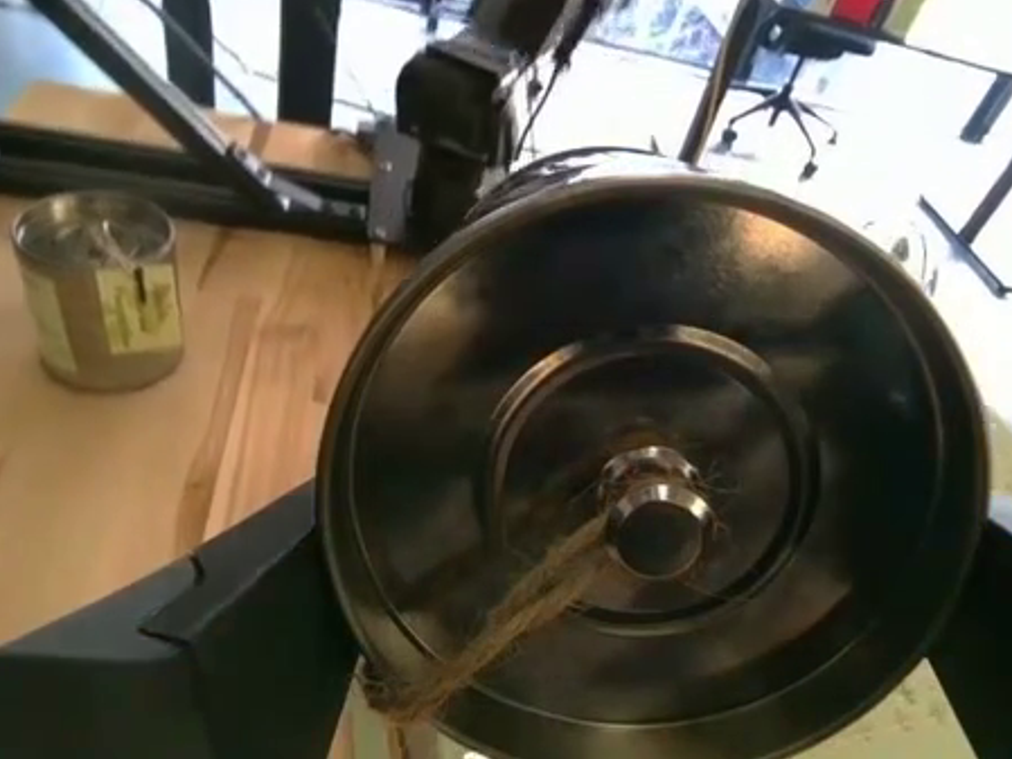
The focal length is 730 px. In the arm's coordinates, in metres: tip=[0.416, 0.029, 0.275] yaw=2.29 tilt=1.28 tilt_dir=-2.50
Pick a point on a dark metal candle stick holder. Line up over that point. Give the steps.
Dark metal candle stick holder: pixel (657, 485)
Spot straight below the gripper: below the picture
Error right in the picture ≈ -0.008 m
Error up in the picture ≈ -0.022 m (measured parallel to the ground, though from here the point appears above the landing spot)
Picture right, in the arm's axes = (cos(yaw), sin(yaw)) = (cos(2.29), sin(2.29)) = (-0.659, 0.752)
Picture up, in the arm's axes = (-sin(yaw), cos(yaw)) = (-0.752, -0.659)
Move = error right * picture right + error up * picture up = -0.008 * (-0.659, 0.752) + (-0.022) * (-0.752, -0.659) = (0.022, 0.008) m
Target = tip + move = (0.416, 0.029) + (0.022, 0.008) = (0.438, 0.037) m
Distance to move = sqrt(0.022^2 + 0.008^2) = 0.023 m
Lined up to begin with (within 0.02 m)? 0.023 >= 0.02, so no
